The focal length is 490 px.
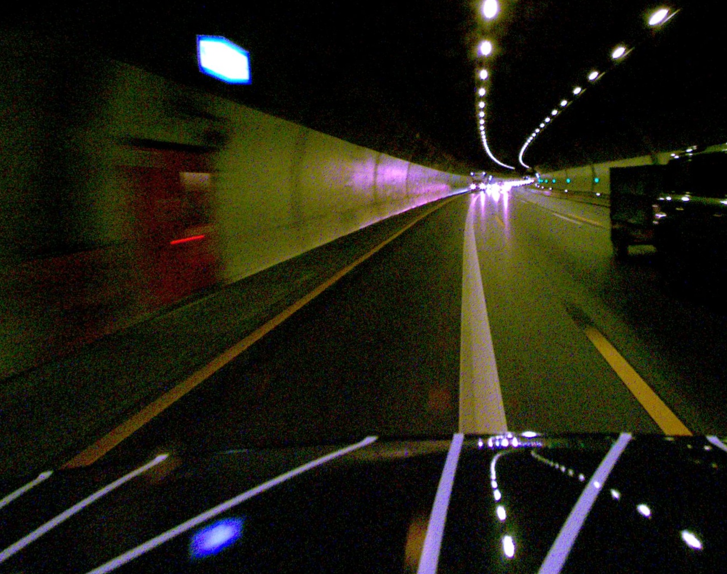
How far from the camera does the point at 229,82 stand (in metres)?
6.79

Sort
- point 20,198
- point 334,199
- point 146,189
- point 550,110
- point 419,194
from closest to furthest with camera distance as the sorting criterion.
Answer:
point 20,198 → point 146,189 → point 334,199 → point 419,194 → point 550,110

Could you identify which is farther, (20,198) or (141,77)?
(141,77)

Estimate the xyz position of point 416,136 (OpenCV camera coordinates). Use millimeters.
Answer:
(3052, -8411, 27092)

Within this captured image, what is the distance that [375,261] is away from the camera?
11258 millimetres

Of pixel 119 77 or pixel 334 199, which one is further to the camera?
pixel 334 199

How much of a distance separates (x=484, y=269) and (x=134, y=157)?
20.2ft

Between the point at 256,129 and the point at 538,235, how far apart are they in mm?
9588

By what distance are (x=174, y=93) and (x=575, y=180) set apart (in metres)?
63.3

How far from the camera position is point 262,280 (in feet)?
31.5

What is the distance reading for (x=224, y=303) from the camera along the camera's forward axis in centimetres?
789

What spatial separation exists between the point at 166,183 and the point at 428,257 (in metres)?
5.69

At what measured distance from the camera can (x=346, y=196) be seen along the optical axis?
54.6ft

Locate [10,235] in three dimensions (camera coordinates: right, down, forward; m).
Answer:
(-3.05, -0.52, 5.08)

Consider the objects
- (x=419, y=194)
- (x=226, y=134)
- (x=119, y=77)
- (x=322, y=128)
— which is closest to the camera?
(x=119, y=77)

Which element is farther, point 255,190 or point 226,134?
point 255,190

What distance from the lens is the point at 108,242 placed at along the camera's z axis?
6.31 metres

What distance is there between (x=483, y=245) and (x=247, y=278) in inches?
258

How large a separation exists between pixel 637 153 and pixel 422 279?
32140 mm

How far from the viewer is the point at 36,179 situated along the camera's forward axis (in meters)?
5.11

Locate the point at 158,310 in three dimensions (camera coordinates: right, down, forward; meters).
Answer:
(-2.54, 0.24, 7.21)

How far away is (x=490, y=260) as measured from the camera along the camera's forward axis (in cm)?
1081

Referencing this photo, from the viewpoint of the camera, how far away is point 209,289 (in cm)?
837
